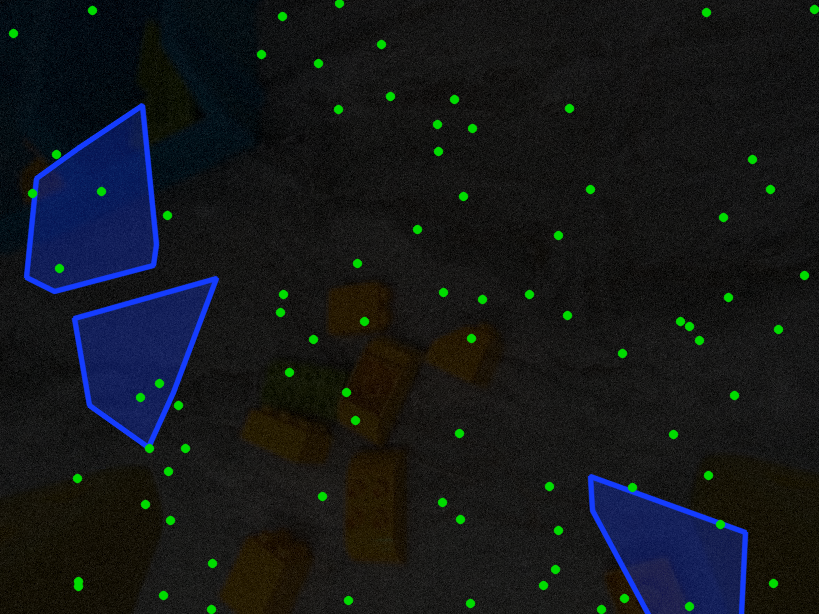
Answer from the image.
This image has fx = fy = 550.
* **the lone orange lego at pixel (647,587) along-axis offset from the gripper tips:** 98 mm
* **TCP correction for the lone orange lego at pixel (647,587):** right 106 mm; down 167 mm
